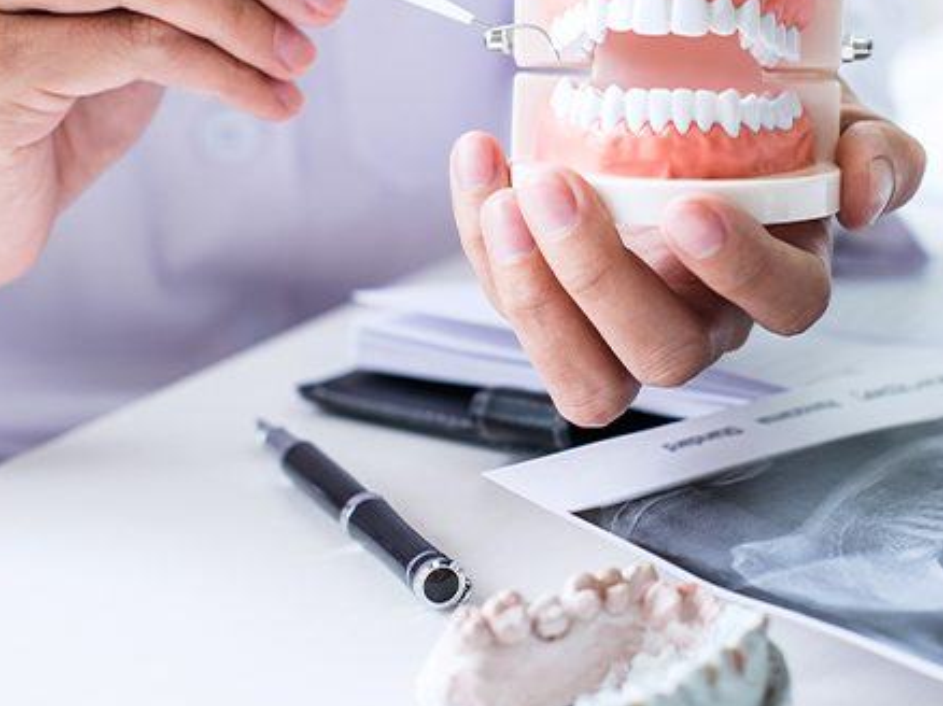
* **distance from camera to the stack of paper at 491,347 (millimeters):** 594
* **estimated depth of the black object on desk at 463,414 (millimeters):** 574
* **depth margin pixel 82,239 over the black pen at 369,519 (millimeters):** 255
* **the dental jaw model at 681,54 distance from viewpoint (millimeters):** 546
